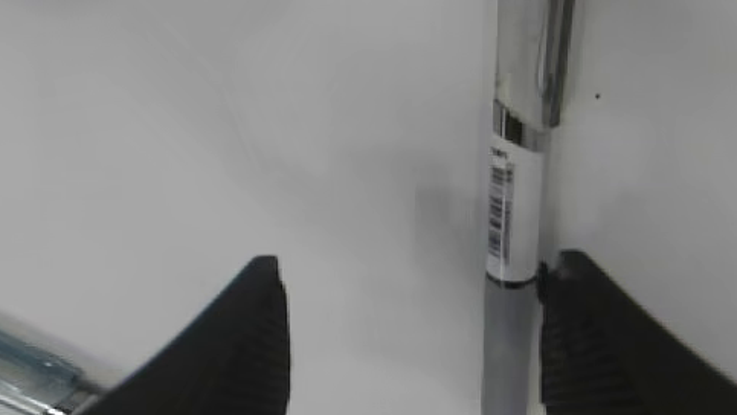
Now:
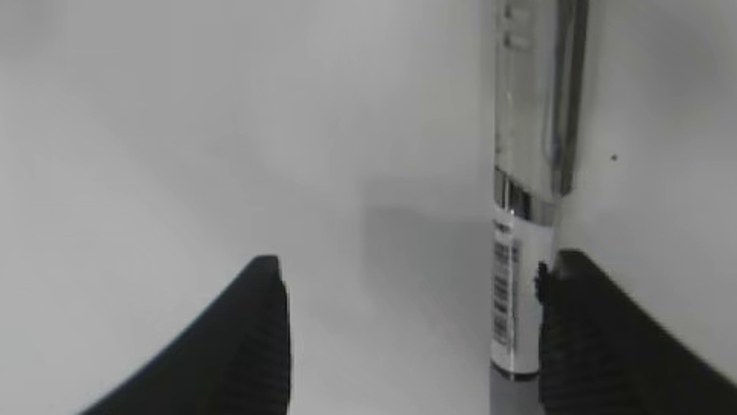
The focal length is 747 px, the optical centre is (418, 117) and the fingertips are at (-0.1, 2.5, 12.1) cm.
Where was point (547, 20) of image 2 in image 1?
out of view
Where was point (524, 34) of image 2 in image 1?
out of view
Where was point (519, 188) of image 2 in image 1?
[515, 118]
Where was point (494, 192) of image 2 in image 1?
[493, 122]
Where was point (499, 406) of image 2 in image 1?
[492, 313]
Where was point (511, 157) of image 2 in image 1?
[509, 91]
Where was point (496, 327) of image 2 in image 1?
[491, 242]
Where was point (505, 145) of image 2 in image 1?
[504, 80]
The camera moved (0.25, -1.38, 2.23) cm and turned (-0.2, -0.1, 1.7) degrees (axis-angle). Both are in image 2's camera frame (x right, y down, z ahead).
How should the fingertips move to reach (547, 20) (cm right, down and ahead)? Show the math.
In image 1: out of view, so can't triangulate
Estimated depth ≈ 12.7 cm
Right of the camera = (x − centre x) × depth / focal length = (547 − 418) × 12.7 / 747 = 2.2 cm
Down from the camera = (y − centre y) × depth / focal length = (20 − 117) × 12.7 / 747 = -1.6 cm
From the fingertips = (right, down, depth) − fingertips = (2.2, -1.6, 12.7) − (-0.1, 2.5, 12.1) = (2.3, -4.1, 0.6) cm
If I closed now, would that point be between the fingertips? no
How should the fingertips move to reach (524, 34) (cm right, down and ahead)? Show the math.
In image 1: out of view, so can't triangulate
Estimated depth ≈ 12.8 cm
Right of the camera = (x − centre x) × depth / focal length = (524 − 418) × 12.8 / 747 = 1.8 cm
Down from the camera = (y − centre y) × depth / focal length = (34 − 117) × 12.8 / 747 = -1.4 cm
From the fingertips = (right, down, depth) − fingertips = (1.8, -1.4, 12.8) − (-0.1, 2.5, 12.1) = (1.9, -3.9, 0.7) cm
If I closed now, would that point be between the fingertips? no
